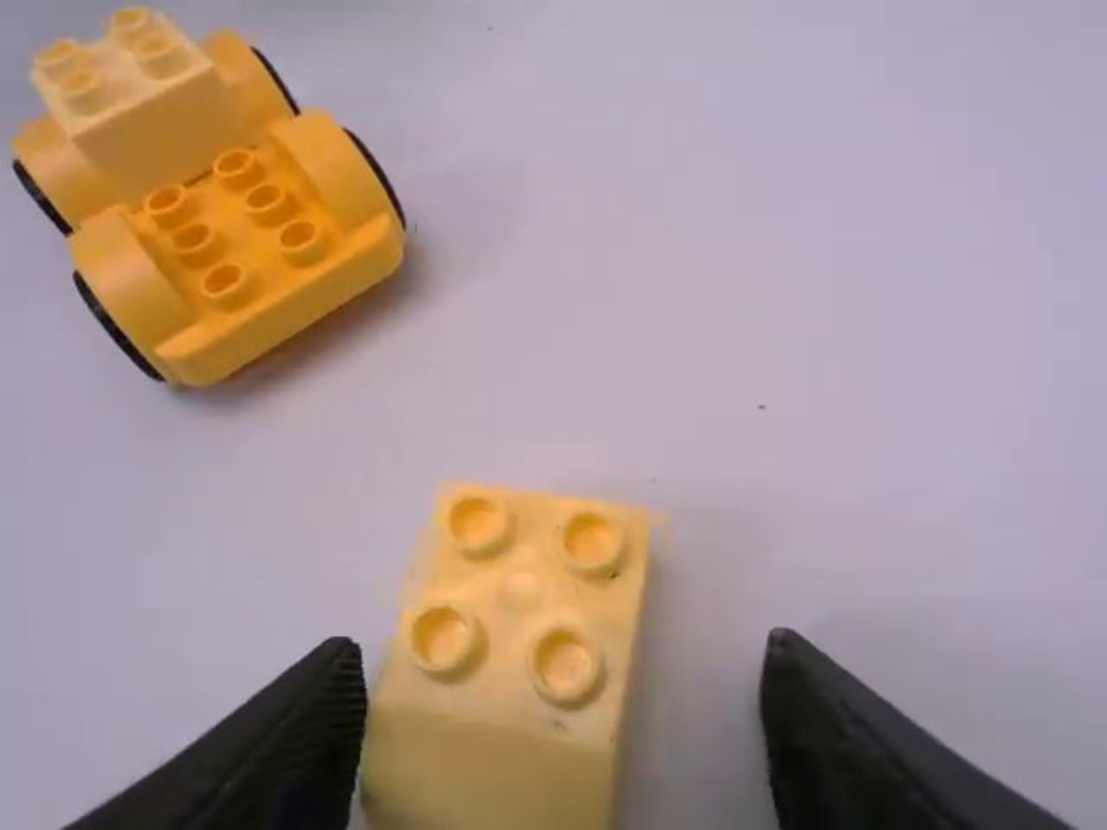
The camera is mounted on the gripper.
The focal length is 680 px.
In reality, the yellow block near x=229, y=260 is 5.5 centimeters wide.
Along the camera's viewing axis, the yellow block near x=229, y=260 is 12.9 centimeters out.
